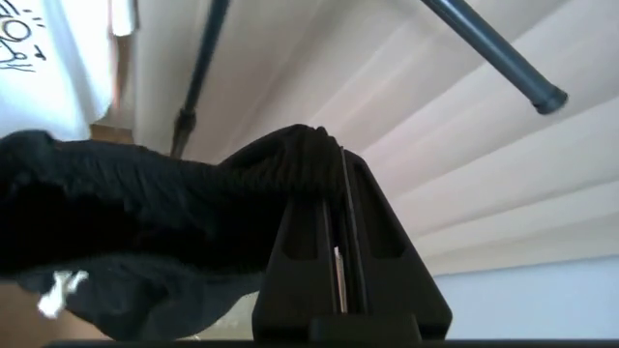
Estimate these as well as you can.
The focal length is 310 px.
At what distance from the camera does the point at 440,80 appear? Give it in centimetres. 56.4 cm
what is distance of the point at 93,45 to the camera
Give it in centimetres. 63.4 cm
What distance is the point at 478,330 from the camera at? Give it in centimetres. 93.9 cm
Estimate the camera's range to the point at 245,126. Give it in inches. 36.5 in
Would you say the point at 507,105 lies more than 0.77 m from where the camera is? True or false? false
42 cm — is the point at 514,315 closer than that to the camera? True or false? false
